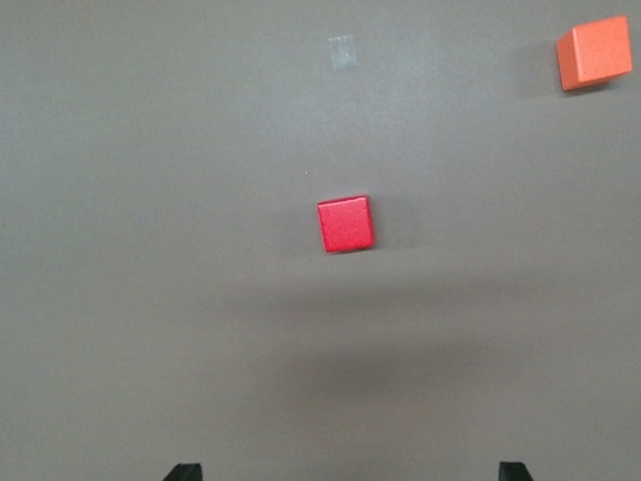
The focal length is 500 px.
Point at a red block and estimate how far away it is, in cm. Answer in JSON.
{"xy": [346, 222], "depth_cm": 49.3}
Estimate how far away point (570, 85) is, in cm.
48.5
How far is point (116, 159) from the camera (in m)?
0.525
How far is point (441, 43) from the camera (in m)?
0.497
